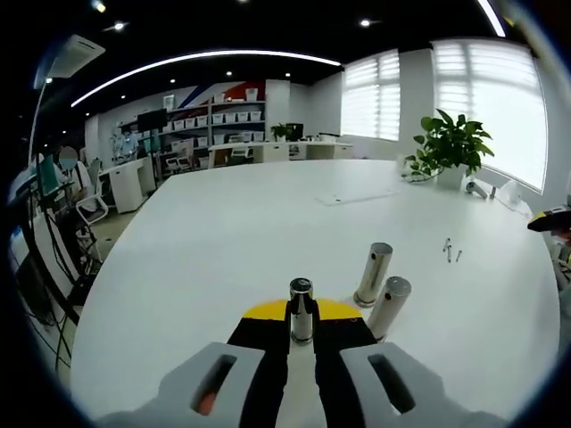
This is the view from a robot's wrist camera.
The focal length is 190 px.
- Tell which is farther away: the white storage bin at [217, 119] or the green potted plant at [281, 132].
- the white storage bin
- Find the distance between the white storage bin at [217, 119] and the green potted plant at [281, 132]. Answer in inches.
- approx. 91.0 inches
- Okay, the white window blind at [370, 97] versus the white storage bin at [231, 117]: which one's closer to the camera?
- the white window blind
